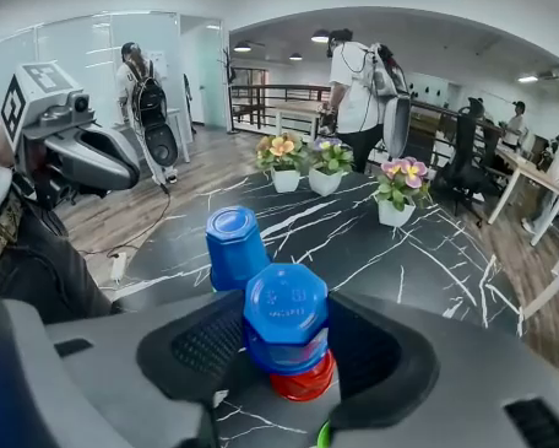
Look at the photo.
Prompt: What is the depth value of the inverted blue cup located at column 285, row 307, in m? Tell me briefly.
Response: Close to 0.108 metres.

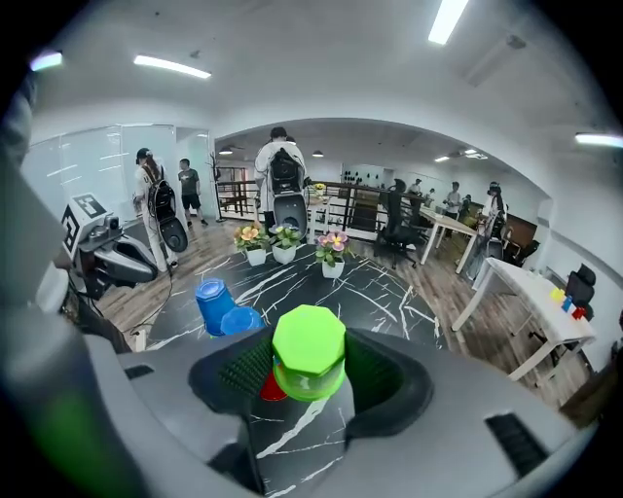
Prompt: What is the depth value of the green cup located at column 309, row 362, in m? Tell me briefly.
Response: Close to 0.077 metres.

